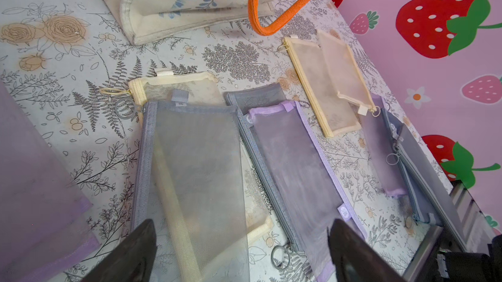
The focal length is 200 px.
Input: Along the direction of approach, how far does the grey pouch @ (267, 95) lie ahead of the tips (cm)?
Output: 27.7 centimetres
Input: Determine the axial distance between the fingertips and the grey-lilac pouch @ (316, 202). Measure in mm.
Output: 152 millimetres
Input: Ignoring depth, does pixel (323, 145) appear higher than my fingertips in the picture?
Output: yes
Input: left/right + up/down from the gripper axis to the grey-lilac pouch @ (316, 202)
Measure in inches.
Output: right: 4.2 inches, down: 6.4 inches
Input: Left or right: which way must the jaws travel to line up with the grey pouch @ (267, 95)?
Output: right
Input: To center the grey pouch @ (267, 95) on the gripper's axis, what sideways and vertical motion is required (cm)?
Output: right: 3.9 centimetres, down: 5.3 centimetres
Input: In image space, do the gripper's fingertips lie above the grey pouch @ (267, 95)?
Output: no
